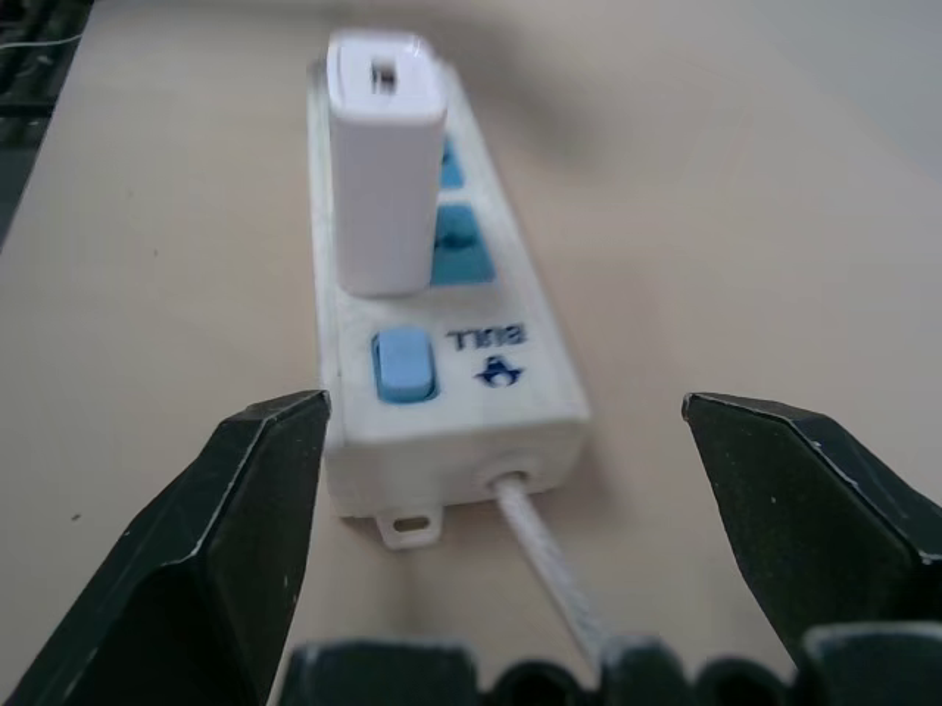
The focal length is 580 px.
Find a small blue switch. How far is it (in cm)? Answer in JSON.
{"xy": [404, 365], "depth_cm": 12.8}
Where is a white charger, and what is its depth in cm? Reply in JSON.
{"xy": [383, 162], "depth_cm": 11.9}
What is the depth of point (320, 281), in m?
0.149
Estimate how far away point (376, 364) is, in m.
0.130
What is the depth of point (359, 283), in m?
0.140
